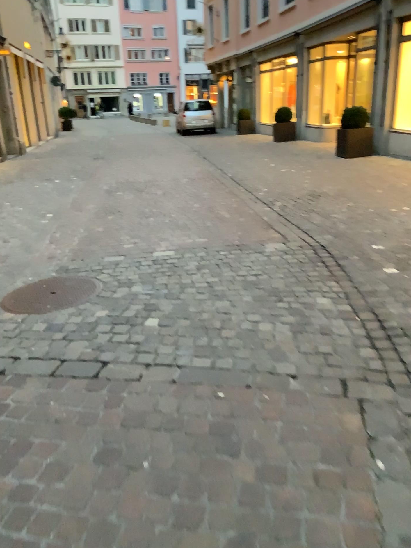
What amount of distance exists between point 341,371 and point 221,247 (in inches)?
84.3

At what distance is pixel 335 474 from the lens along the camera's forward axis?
5.40 ft

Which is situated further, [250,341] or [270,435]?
[250,341]

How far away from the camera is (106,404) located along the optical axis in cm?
208

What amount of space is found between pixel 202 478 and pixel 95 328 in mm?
1418

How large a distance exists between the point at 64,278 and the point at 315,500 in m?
2.73

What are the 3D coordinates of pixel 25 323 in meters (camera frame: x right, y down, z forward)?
(-1.15, 0.32, 2.97)

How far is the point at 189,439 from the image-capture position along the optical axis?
72.3 inches

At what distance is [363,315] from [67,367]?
5.82ft

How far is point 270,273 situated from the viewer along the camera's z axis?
356 cm

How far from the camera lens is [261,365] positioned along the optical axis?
7.73 feet

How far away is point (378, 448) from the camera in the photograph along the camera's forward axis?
5.79ft

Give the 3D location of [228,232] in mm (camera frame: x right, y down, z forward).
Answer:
(229, -416, 4613)

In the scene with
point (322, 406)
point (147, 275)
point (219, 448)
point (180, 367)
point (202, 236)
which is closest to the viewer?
point (219, 448)

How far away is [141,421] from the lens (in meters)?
1.95

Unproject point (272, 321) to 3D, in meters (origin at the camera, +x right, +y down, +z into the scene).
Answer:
(0.40, 0.29, 2.81)

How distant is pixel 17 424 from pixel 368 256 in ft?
9.74

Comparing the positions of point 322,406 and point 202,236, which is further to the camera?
point 202,236

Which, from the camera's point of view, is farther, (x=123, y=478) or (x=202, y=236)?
(x=202, y=236)

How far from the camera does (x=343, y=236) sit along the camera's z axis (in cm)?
438

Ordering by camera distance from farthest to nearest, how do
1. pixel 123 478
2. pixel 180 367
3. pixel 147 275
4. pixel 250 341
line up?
1. pixel 147 275
2. pixel 250 341
3. pixel 180 367
4. pixel 123 478

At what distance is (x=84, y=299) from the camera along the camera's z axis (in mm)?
3266

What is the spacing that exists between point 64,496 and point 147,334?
3.96 feet
